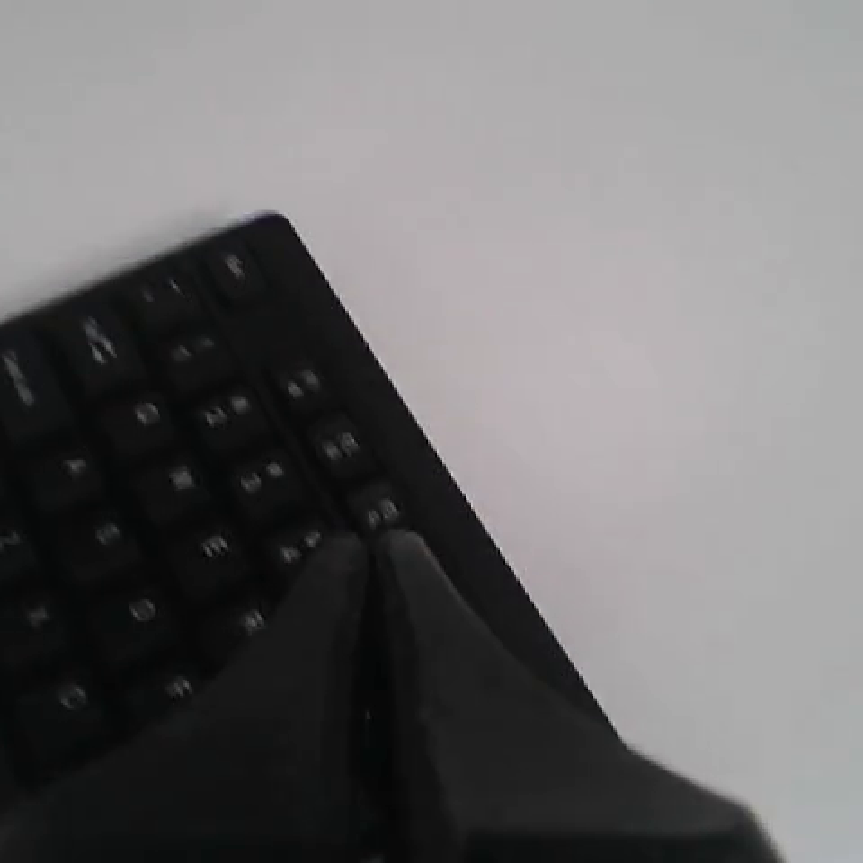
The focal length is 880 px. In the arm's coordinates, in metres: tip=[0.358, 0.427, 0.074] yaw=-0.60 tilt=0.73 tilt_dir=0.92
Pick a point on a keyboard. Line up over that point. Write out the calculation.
Keyboard: pixel (54, 538)
Going straight down, the gripper lands at: (335, 687)
Offset right in the image ≈ -0.063 m
Offset up in the image ≈ 0.028 m
Image right, in the arm's axes = (cos(yaw), sin(yaw)) = (cos(-0.60), sin(-0.60)) = (0.825, -0.565)
Image up, in the arm's axes = (-sin(yaw), cos(yaw)) = (0.565, 0.825)
Move = offset right · image right + offset up · image up = -0.063 · (0.825, -0.565) + 0.028 · (0.565, 0.825) = (-0.036, 0.059) m
New position = tip + move = (0.358, 0.427) + (-0.036, 0.059) = (0.322, 0.486) m
Length of the move = √((-0.036)² + 0.059²) = 0.069 m
Already lined up (within 0.02 m)? 0.069 ≥ 0.02, so no
